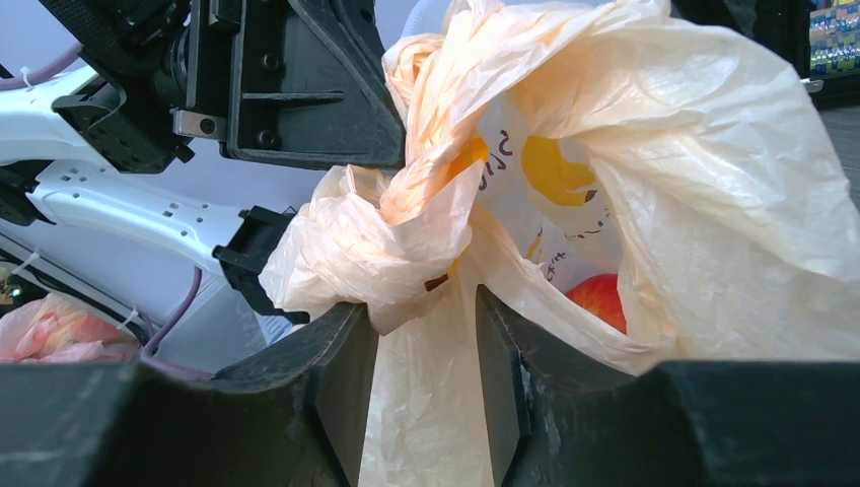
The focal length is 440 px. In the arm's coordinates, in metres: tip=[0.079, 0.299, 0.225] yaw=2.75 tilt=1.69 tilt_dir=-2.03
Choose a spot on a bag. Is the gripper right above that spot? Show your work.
Bag: at (646, 100)
Where the gripper would land: (423, 294)
Offset right in the image ≈ 0.082 m
Offset up in the image ≈ 0.006 m
Image right, in the arm's axes = (cos(yaw), sin(yaw)) = (cos(2.75), sin(2.75)) = (-0.924, 0.382)
Image up, in the arm's axes = (-sin(yaw), cos(yaw)) = (-0.382, -0.924)
Move = offset right * image right + offset up * image up = 0.082 * (-0.924, 0.382) + 0.006 * (-0.382, -0.924) = (-0.078, 0.026) m
Target = tip + move = (0.079, 0.299) + (-0.078, 0.026) = (0.001, 0.325) m
Length of the move = sqrt((-0.078)^2 + 0.026^2) = 0.082 m
Lined up (within 0.02 m)? 0.082 >= 0.02, so no
